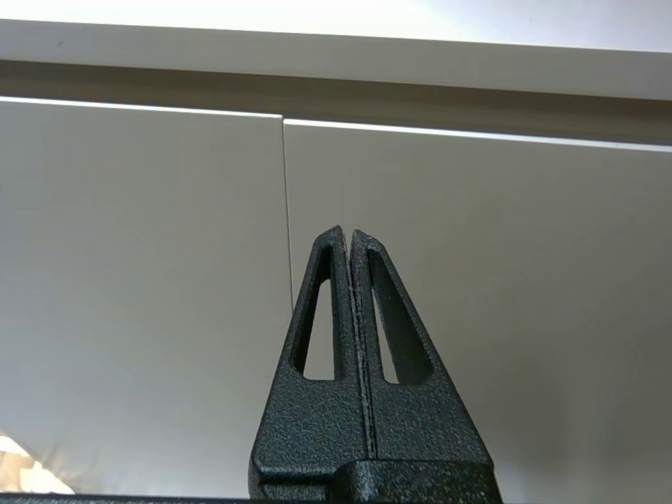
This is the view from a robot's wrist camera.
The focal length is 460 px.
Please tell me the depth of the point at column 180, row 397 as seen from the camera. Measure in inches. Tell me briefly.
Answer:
From the viewpoint of this photo, the point at column 180, row 397 is 20.8 in away.
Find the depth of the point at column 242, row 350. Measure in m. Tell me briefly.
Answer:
The distance from the camera to the point at column 242, row 350 is 0.441 m.
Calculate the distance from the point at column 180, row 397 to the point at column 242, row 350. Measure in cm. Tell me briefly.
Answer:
The point at column 180, row 397 and the point at column 242, row 350 are 14.9 cm apart.
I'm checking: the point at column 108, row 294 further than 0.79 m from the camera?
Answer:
no
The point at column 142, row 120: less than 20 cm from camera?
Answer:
no
